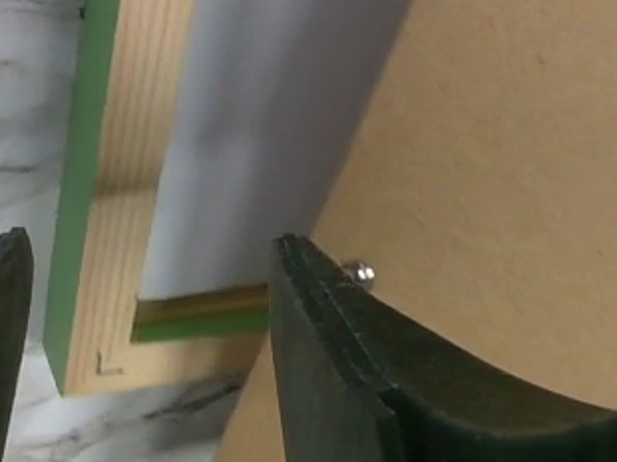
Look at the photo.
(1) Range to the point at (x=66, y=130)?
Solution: about 16.7 cm
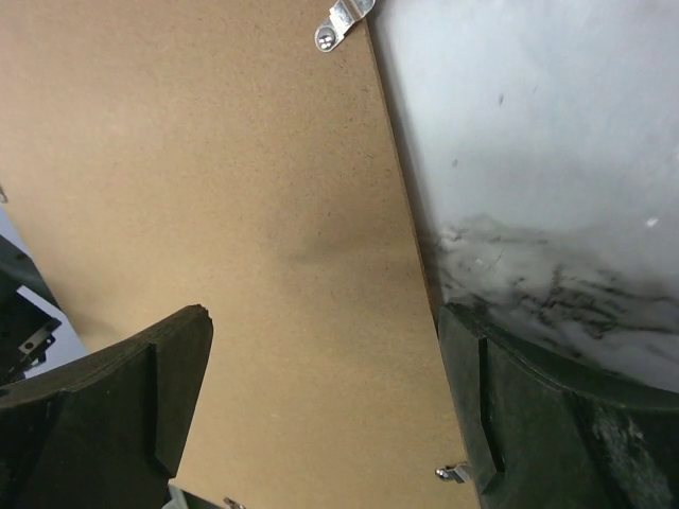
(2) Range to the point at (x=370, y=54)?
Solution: about 12.0 cm
